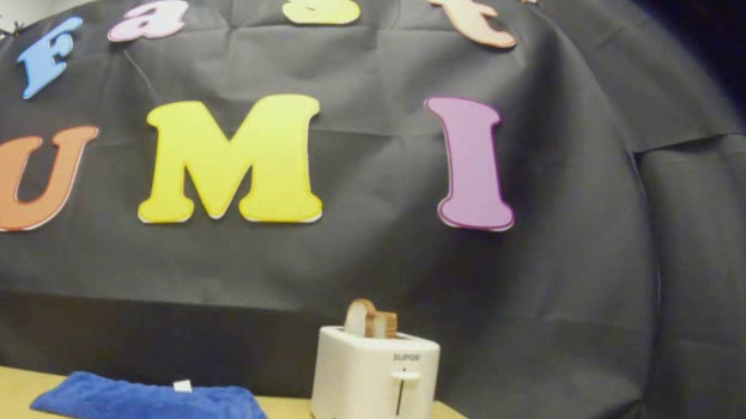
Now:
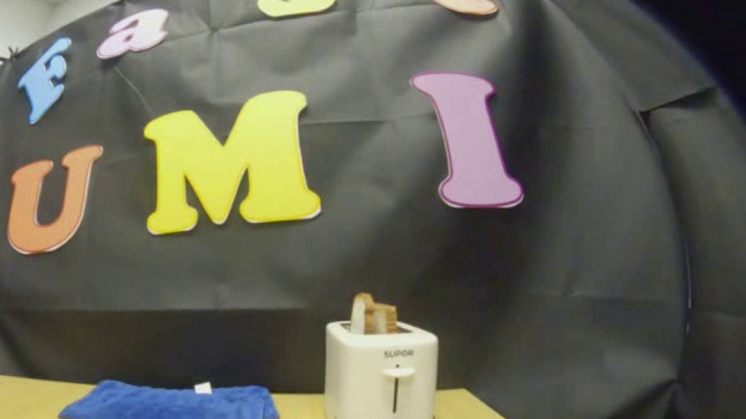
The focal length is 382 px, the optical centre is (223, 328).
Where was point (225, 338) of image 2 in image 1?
[208, 335]
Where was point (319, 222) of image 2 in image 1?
[318, 226]
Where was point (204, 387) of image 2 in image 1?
[184, 384]
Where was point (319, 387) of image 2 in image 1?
[304, 390]
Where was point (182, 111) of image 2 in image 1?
[190, 102]
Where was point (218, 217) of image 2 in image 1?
[215, 211]
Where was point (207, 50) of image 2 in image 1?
[224, 46]
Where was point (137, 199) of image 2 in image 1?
[130, 185]
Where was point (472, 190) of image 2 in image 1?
[468, 212]
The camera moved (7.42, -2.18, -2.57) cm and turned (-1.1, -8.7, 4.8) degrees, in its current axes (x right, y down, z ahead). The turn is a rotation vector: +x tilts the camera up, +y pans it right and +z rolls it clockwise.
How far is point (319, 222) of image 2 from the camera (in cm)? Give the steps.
Match in image 1: (318, 226)
Lens distortion: too large to triangulate
Depth ~ 61.2 cm
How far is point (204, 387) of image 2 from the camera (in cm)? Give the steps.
Match in image 1: (184, 384)
Lens distortion: too large to triangulate
Depth ~ 71.4 cm
